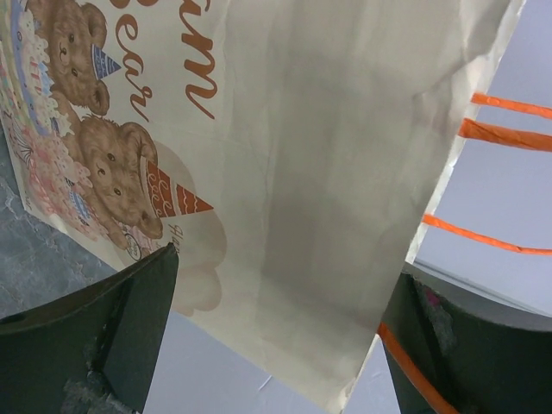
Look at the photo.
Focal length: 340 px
Prompt: How far away from the viewer does the spot at column 24, row 201 sit?
1: 13.3 centimetres 2: 25.3 centimetres
Response: 2: 25.3 centimetres

Prompt: Which one is more in the foreground, the spot at column 52, row 33 or the spot at column 245, row 40?
1: the spot at column 245, row 40 2: the spot at column 52, row 33
Response: 1: the spot at column 245, row 40

Prompt: Could you estimate how far the spot at column 391, row 248 is from the camera?
1: 9.8 centimetres 2: 5.9 centimetres
Response: 1: 9.8 centimetres

Prompt: Need the farther of the spot at column 400, row 187 and the spot at column 189, row 248 from the camera.
1: the spot at column 400, row 187 2: the spot at column 189, row 248
Response: 2: the spot at column 189, row 248

Prompt: How far away from the viewer does the spot at column 93, row 385 sit?
1: 8.1 centimetres 2: 4.9 centimetres
Response: 1: 8.1 centimetres

